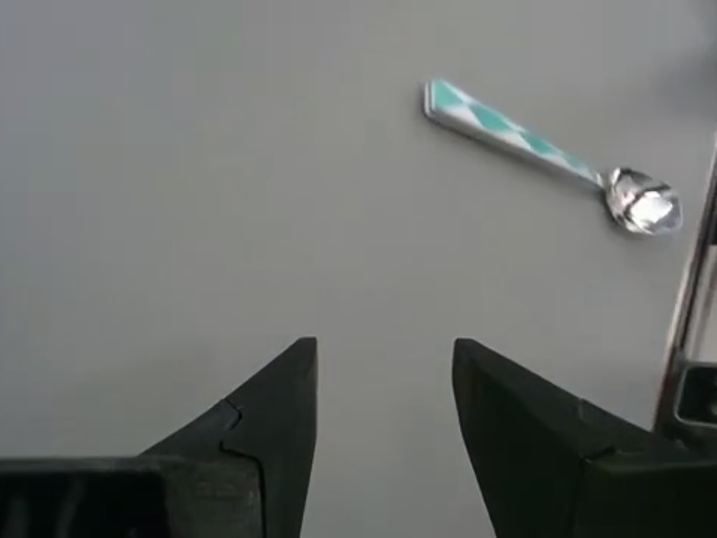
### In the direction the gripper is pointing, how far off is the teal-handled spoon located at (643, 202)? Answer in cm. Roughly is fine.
Estimated 18 centimetres.

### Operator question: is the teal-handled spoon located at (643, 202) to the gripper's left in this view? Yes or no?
No.

